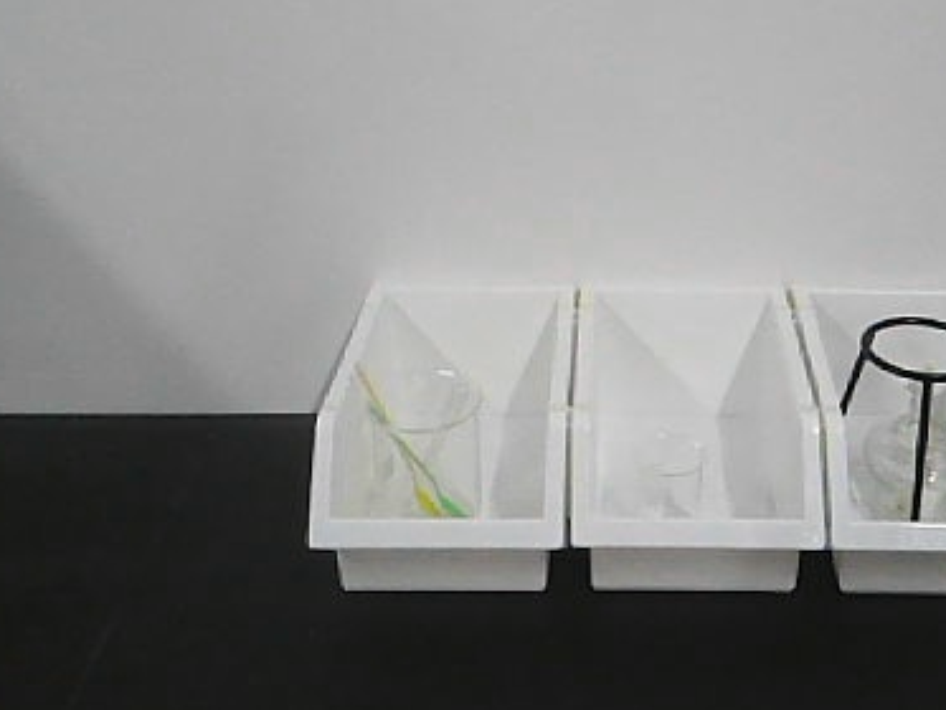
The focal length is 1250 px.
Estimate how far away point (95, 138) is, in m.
0.900
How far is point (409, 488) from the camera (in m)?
0.875
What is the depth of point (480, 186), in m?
0.908
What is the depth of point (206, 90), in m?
0.876
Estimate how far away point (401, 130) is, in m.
0.888
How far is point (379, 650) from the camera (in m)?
0.748
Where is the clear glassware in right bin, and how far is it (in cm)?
(916, 457), 85.5 cm
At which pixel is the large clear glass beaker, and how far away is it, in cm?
(422, 424), 96.0 cm
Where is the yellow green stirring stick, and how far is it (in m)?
(432, 495), 0.866 m
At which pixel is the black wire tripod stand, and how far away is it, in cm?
(866, 356), 92.7 cm
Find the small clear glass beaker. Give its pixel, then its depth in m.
(668, 460), 0.904 m
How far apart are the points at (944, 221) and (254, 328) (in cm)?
52.3
